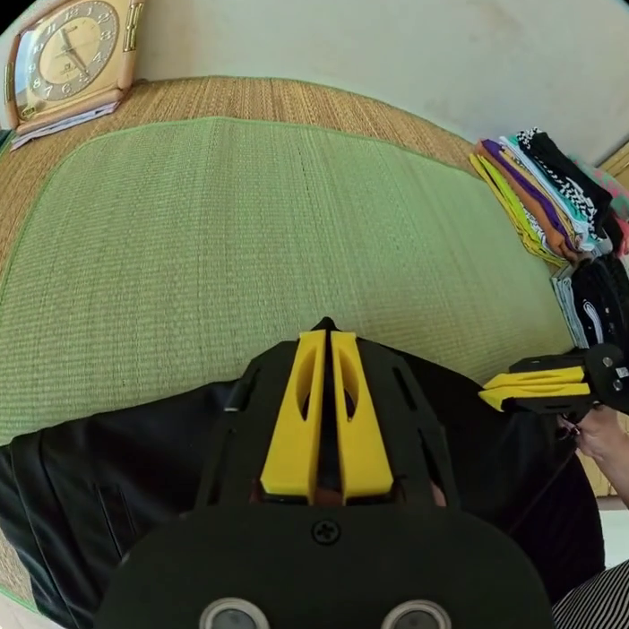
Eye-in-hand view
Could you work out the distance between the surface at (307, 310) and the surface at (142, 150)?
approx. 481mm
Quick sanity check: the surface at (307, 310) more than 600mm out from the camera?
no
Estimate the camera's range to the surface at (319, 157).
approx. 487mm
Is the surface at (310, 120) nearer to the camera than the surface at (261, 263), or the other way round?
the surface at (261, 263)
